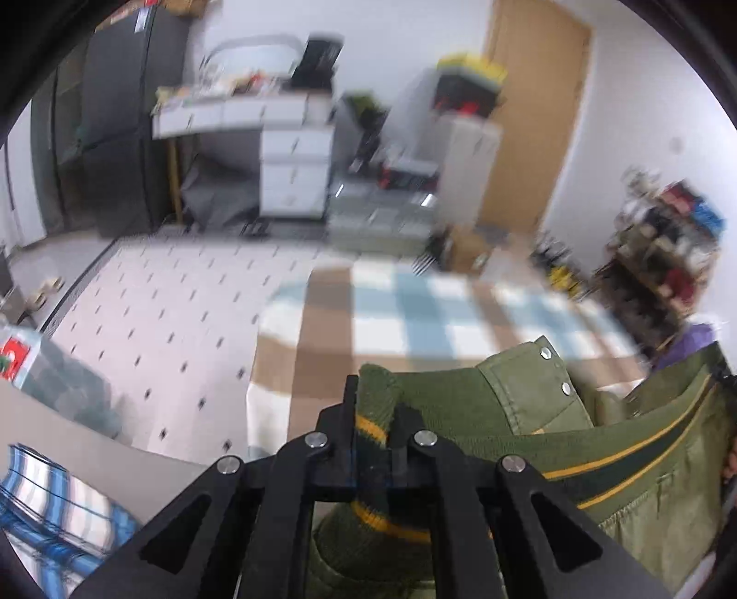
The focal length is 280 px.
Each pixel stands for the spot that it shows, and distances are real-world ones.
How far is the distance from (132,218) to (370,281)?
1.49 m

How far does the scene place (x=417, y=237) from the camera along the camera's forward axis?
1193 millimetres

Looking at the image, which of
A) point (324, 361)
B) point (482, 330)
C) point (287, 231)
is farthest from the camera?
point (287, 231)

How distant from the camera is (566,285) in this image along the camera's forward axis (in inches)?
52.90

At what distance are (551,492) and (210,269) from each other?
4.097ft

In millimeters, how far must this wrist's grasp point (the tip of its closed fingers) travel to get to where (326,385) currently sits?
136

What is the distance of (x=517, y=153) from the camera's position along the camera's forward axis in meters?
1.51

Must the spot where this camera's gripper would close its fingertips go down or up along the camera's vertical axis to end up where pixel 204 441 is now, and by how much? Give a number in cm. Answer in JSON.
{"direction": "down", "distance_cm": 26.9}

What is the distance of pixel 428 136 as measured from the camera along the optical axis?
125.4cm

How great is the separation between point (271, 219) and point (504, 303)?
1245 millimetres

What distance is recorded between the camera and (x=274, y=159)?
1.09m

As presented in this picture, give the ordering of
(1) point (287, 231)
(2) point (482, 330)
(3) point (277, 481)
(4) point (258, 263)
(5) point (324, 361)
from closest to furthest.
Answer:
(3) point (277, 481) < (5) point (324, 361) < (2) point (482, 330) < (4) point (258, 263) < (1) point (287, 231)

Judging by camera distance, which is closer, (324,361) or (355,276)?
(324,361)

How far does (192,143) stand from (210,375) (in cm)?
138.2

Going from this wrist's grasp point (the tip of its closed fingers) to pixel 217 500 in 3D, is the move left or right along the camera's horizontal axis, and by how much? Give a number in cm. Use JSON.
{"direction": "left", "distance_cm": 3.6}

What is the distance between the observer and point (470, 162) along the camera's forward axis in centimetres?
114.6

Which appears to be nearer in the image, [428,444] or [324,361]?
[428,444]

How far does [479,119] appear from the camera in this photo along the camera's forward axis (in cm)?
109.2

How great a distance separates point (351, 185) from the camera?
1087 millimetres

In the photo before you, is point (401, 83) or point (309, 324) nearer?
point (309, 324)

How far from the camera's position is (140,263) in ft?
3.33

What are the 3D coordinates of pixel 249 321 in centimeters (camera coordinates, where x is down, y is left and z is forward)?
(1.7, 39.2, 88.8)

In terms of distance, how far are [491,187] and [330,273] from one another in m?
1.77

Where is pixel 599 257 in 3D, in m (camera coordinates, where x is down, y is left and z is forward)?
(-0.380, -1.488, 1.378)

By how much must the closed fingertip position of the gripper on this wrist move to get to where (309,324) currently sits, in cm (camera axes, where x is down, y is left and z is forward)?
(-2.6, 6.5, 18.1)

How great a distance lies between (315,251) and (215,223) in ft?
1.88

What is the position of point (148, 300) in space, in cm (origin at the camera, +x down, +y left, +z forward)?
(-6.3, 85.1, 86.1)
